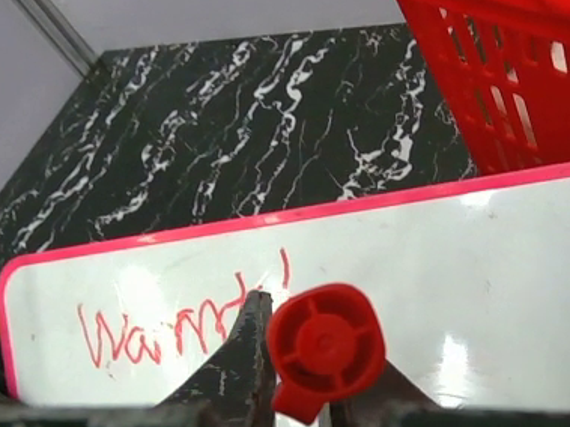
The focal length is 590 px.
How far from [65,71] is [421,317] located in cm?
78.1

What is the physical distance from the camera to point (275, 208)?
1.800 ft

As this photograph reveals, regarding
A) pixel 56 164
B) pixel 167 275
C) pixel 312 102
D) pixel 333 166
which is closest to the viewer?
pixel 167 275

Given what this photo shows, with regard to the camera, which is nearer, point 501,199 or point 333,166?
point 501,199

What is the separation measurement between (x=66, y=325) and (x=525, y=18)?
27.1 centimetres

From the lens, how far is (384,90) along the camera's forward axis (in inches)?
23.03

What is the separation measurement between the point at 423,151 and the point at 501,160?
0.154 metres

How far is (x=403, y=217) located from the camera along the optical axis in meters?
0.251

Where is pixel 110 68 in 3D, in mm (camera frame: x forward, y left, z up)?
(851, 246, 205)

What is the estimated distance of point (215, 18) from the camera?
2.470 ft

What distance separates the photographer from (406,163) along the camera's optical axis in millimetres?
515

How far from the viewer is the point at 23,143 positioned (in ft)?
2.724

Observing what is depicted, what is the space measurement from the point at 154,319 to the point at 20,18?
2.216 ft

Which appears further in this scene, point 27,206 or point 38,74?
point 38,74

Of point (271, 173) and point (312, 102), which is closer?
point (271, 173)

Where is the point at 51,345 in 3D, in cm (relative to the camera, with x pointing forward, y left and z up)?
(32.7, 12.9, -7.3)

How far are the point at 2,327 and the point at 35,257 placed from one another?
0.153ft

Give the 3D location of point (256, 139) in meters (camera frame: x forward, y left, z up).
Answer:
(0.622, 0.029, 0.077)

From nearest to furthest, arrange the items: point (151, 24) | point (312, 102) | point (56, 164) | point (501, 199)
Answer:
point (501, 199), point (312, 102), point (56, 164), point (151, 24)

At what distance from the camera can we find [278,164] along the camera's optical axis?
0.583m

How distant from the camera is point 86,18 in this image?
2.789ft

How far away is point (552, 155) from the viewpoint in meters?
0.312

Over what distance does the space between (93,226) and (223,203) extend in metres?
0.160
